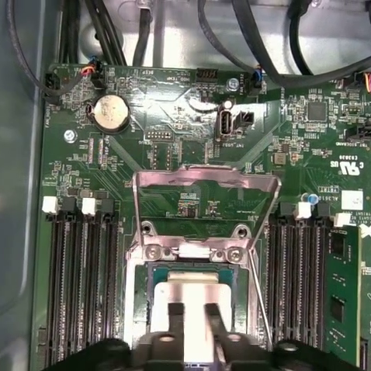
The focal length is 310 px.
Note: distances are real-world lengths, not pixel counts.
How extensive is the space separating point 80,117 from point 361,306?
0.200 meters

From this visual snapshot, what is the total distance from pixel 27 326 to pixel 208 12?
22.1cm

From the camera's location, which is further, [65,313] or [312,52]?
[312,52]

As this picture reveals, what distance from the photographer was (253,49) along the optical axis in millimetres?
146

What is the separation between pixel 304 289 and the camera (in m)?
0.177

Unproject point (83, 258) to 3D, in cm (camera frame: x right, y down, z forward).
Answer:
(-5.7, 4.1, 17.2)

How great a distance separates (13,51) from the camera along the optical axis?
14.6cm

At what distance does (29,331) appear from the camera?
0.170 metres

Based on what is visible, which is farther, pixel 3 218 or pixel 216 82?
pixel 216 82

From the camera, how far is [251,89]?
7.04 inches

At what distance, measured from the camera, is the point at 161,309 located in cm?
16.5

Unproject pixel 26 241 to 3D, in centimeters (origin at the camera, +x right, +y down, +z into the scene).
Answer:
(-8.7, 3.1, 16.6)

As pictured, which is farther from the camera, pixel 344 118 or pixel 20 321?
pixel 344 118

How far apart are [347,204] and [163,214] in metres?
0.110

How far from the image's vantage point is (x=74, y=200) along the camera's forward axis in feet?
0.521

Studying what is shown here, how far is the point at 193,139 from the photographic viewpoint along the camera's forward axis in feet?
0.598

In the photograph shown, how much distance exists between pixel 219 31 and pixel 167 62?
0.131 ft
